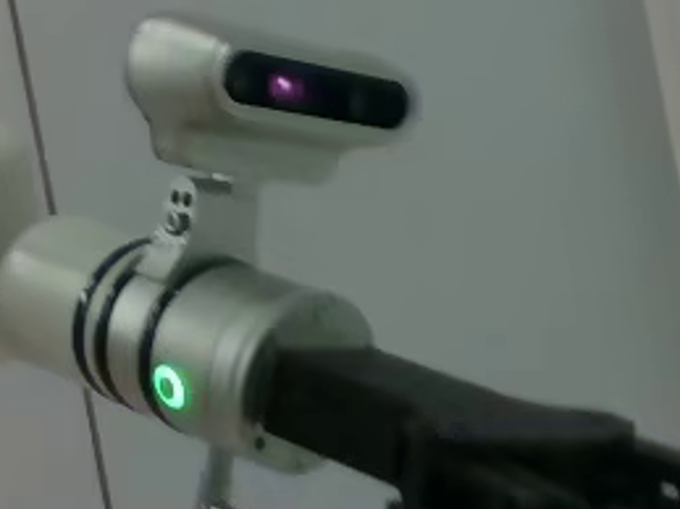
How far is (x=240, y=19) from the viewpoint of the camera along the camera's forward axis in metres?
0.842

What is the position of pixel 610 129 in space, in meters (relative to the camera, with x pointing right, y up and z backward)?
(0.155, 0.072, -0.909)

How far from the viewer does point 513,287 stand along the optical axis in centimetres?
88.6

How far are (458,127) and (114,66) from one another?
0.192 meters

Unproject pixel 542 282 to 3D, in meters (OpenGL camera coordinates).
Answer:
(0.114, -0.016, -0.891)

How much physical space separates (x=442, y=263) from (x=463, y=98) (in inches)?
3.67

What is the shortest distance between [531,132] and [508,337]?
117 millimetres

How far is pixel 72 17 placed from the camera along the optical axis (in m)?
0.814

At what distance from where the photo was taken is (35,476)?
79.4 centimetres

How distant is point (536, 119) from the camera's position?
89.5 centimetres

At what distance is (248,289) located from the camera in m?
0.490

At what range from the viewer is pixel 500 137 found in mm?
887

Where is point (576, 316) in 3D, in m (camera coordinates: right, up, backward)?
(0.134, -0.035, -0.897)

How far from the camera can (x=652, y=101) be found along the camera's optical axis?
0.917 meters

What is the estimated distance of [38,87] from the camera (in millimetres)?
806

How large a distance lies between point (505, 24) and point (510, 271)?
0.455 feet

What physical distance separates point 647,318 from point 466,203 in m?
0.130

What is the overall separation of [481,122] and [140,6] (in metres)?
0.198
